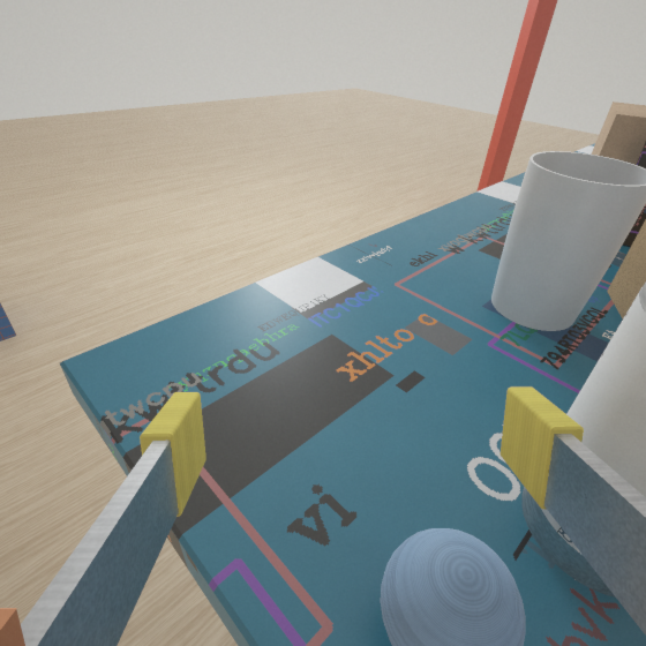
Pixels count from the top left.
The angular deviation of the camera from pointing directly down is 53°.
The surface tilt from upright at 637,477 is 0°.
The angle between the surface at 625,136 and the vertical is 0°.
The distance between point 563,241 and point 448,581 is 20.7cm.
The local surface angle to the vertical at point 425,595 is 54°.
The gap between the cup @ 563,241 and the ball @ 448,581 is 18.2cm.
